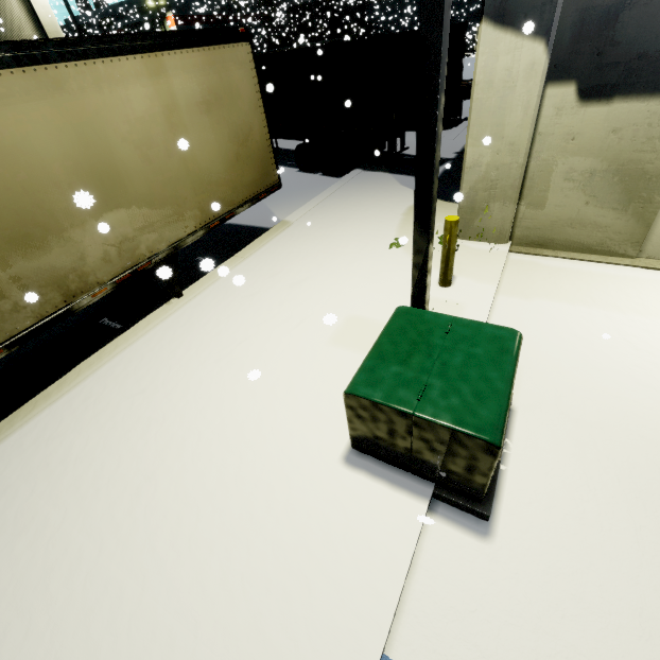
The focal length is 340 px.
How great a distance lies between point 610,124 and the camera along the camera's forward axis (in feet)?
16.1

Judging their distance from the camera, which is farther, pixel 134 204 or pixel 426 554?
pixel 134 204

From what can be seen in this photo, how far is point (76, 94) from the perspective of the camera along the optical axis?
13.8 feet

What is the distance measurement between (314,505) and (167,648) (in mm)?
1461

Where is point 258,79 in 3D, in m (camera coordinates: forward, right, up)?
(6.58, -1.39, 4.89)

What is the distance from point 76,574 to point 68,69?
5.47 m

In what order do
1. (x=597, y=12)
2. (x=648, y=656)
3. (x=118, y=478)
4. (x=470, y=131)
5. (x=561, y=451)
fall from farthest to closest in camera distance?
(x=470, y=131) → (x=597, y=12) → (x=118, y=478) → (x=561, y=451) → (x=648, y=656)

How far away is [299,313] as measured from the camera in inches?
221

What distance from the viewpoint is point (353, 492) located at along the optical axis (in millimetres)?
3292

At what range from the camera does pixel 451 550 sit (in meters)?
2.96

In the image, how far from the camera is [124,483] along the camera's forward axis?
368cm

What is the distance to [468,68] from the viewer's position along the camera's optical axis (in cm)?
3457

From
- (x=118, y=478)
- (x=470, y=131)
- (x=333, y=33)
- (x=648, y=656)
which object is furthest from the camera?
(x=333, y=33)

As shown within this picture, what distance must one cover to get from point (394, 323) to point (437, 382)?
895mm

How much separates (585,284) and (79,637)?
24.4 feet

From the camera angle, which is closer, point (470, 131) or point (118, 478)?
point (118, 478)

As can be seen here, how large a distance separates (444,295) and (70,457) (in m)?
5.51

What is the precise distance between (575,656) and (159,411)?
4565 mm

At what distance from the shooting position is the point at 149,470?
3770 mm

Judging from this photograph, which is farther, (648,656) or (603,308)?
(603,308)

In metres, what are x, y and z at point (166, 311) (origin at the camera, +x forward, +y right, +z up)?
(6.12, -2.94, 0.33)

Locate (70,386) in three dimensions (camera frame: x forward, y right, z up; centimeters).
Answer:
(494, -373, -82)

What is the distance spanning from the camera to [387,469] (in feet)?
11.3
